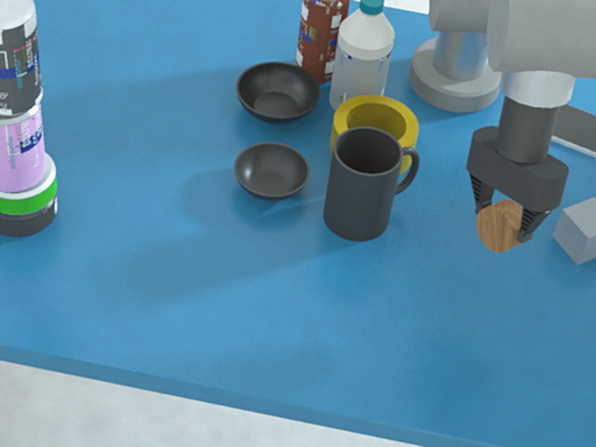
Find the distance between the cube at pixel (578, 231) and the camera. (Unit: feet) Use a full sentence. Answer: From where the picture was taken, the cube at pixel (578, 231) is about 4.7 ft away.
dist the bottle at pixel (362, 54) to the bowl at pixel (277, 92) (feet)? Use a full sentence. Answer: distance from the bottle at pixel (362, 54) to the bowl at pixel (277, 92) is roughly 0.5 ft
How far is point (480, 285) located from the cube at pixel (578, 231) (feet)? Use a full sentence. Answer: The Euclidean distance from point (480, 285) to the cube at pixel (578, 231) measures 0.4 ft.
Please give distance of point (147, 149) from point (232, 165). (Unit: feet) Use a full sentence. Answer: Point (147, 149) and point (232, 165) are 0.4 ft apart.
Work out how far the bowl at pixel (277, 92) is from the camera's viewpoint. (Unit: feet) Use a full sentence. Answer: From the lens, the bowl at pixel (277, 92) is about 5.2 ft away.
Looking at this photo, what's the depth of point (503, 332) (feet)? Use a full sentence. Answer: In camera coordinates, point (503, 332) has a depth of 4.5 ft.
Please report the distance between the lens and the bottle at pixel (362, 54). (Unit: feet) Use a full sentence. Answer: The photo places the bottle at pixel (362, 54) at a depth of 4.9 ft.
